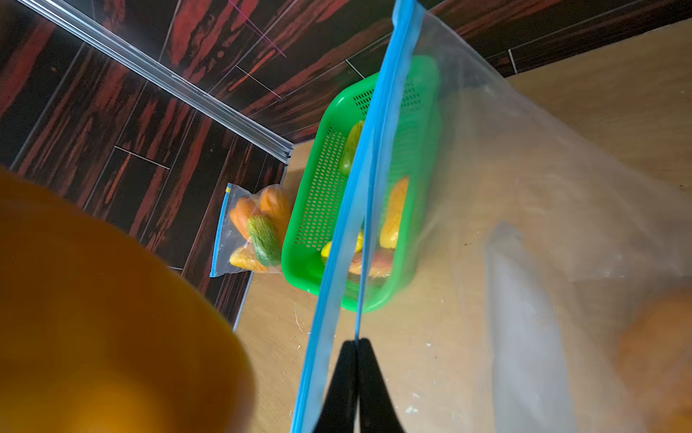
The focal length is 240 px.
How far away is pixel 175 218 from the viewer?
2.164 ft

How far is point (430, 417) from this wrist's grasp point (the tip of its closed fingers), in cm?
29.5

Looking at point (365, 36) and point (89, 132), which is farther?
point (89, 132)

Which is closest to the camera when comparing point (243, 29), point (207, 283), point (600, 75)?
point (600, 75)

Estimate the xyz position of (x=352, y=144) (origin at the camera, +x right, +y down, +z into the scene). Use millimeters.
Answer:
(4, -139, 514)

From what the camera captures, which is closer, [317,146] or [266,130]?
[317,146]

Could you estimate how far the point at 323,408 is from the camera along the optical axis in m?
0.064

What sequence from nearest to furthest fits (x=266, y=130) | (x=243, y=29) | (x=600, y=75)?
1. (x=600, y=75)
2. (x=243, y=29)
3. (x=266, y=130)

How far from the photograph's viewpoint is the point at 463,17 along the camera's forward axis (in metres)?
0.315

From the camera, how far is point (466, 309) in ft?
1.034

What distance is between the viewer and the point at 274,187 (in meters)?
0.595

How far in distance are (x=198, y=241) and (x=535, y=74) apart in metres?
0.829

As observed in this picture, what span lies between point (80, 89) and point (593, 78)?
0.926m

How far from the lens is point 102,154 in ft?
1.829

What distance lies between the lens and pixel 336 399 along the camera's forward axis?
0.216 ft

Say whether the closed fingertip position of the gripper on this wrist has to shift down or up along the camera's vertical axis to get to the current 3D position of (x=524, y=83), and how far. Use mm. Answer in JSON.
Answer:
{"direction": "up", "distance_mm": 226}

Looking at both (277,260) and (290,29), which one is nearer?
(290,29)

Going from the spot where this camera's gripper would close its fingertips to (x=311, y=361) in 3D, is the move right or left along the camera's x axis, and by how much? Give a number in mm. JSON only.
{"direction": "left", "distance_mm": 18}

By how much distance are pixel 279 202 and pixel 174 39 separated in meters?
0.366

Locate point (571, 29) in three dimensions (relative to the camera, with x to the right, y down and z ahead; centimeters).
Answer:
(27.3, -21.3, 29.8)

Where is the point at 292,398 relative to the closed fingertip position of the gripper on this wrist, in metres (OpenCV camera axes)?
(-0.111, 0.274, 0.364)

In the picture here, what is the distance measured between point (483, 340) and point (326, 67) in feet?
1.564

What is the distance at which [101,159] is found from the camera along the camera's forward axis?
0.557 metres

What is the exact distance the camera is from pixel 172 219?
2.148 feet

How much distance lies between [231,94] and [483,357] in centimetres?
74.0

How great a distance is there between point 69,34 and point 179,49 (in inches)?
9.21

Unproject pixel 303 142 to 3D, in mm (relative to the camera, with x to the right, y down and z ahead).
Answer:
(-150, -217, 777)
